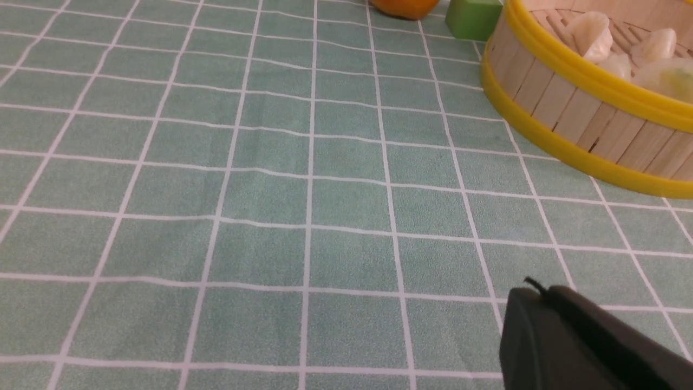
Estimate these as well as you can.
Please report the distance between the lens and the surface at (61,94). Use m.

Maybe 0.306 m.

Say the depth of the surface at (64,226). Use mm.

Maybe 238 mm.

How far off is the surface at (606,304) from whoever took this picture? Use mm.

The surface at (606,304) sits about 267 mm away.

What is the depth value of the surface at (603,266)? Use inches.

11.3 in, roughly.

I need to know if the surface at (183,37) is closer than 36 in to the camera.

Yes

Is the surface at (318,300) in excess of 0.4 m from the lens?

No

